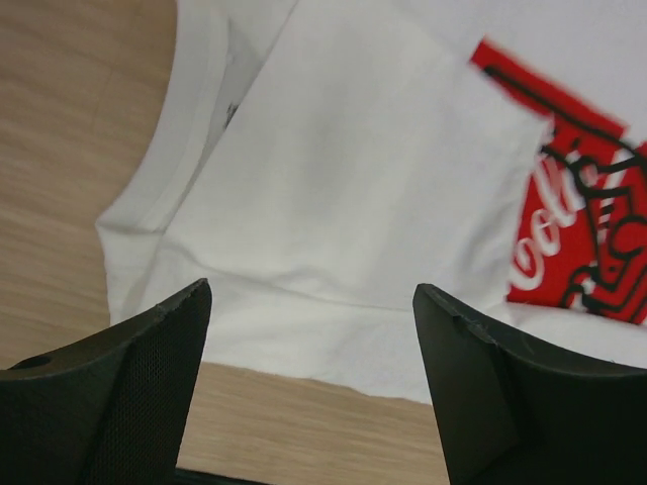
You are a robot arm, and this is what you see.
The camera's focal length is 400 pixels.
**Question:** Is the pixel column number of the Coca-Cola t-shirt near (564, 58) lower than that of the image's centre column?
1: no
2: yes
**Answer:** 1

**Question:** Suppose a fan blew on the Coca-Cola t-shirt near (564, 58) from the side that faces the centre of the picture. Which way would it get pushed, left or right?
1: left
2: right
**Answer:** 2

